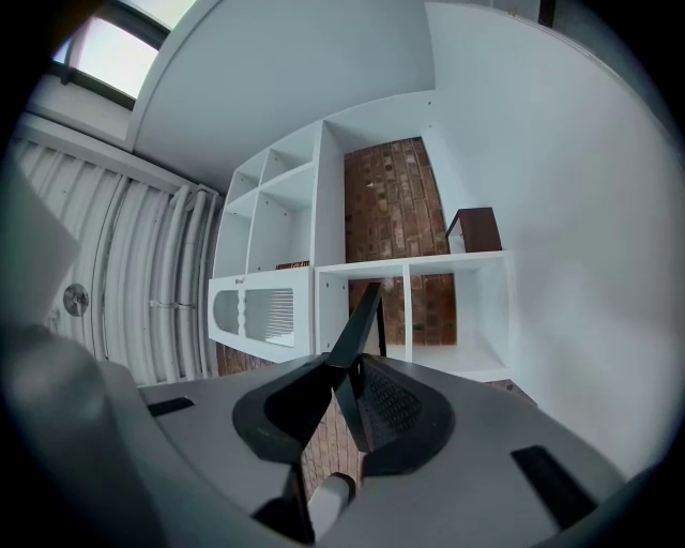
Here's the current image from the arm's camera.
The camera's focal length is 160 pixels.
Of pixel (326, 232) and pixel (201, 288), the one sitting further away is pixel (201, 288).
The depth of pixel (431, 239) exceeds that of pixel (260, 316) by 11.0 cm.
Pixel (301, 184) sits 62.4 cm from the camera.
